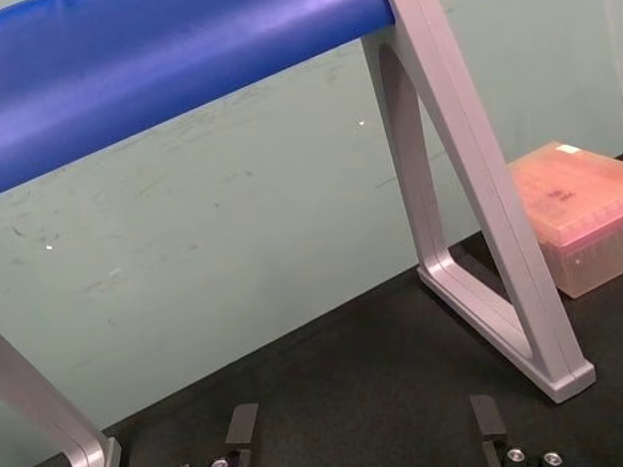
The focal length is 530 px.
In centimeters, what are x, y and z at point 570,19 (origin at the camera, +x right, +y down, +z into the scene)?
(35.3, -29.3, 68.8)

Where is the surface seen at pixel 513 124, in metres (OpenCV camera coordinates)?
(0.280, -0.152, 0.713)

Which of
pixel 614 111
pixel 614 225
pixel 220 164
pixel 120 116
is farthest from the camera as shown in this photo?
pixel 614 111

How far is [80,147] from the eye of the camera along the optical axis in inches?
8.89

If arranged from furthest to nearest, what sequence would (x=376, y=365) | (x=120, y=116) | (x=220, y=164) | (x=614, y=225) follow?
(x=220, y=164)
(x=376, y=365)
(x=614, y=225)
(x=120, y=116)

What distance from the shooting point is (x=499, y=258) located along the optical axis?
246mm

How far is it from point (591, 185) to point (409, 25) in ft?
0.511

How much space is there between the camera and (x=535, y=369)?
270 millimetres

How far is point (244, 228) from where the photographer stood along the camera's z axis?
67.1cm

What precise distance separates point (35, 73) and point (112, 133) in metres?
0.037

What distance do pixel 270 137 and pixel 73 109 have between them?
1.387ft

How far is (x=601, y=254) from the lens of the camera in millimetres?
298

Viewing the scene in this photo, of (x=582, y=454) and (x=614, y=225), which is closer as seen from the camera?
(x=582, y=454)

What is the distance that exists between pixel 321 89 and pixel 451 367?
40.9 centimetres

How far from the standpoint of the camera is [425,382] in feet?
1.036

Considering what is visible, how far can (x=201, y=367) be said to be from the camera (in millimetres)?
731

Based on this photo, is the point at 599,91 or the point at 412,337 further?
the point at 599,91

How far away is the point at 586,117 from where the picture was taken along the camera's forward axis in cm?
75.5

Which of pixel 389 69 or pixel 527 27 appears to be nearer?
pixel 389 69

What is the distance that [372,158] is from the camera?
672mm

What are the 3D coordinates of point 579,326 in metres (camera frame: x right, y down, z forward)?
(0.153, 0.054, 0.293)

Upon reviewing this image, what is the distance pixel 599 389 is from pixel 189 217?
0.500 m

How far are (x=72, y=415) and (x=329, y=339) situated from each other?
6.98 inches
